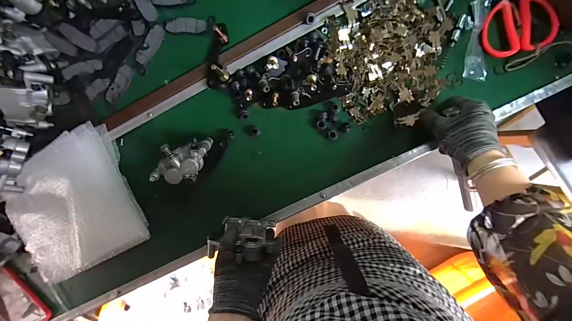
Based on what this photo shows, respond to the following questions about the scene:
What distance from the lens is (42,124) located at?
1.516 feet

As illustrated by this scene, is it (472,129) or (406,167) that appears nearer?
(472,129)

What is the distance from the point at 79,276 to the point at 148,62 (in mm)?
444

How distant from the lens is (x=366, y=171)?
43.9 cm

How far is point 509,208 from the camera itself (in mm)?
283

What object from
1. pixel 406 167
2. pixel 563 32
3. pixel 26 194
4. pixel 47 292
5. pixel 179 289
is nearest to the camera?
pixel 563 32

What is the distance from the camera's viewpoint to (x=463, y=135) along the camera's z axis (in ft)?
1.093

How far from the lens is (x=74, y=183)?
41.3 cm

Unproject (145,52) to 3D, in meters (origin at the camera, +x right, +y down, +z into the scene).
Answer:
(-0.248, -0.191, 0.458)

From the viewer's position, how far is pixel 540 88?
16.11 inches

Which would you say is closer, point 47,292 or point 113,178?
point 113,178

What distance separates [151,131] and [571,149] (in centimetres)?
89.1

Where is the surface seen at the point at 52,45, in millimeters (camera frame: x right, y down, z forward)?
(-421, -207, 467)

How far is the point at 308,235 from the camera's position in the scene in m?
0.626

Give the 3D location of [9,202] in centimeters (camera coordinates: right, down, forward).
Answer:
(-49.7, 7.6, 46.3)

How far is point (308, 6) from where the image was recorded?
43.1 centimetres

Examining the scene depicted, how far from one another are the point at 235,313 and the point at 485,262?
313 mm

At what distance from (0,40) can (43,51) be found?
0.173 feet

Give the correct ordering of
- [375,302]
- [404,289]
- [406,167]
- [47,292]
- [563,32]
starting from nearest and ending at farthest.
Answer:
[375,302] → [404,289] → [563,32] → [47,292] → [406,167]

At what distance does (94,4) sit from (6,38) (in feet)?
0.492

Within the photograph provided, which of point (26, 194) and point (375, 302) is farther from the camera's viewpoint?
point (26, 194)

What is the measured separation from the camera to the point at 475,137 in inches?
12.89

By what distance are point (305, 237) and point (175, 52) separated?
0.484 m
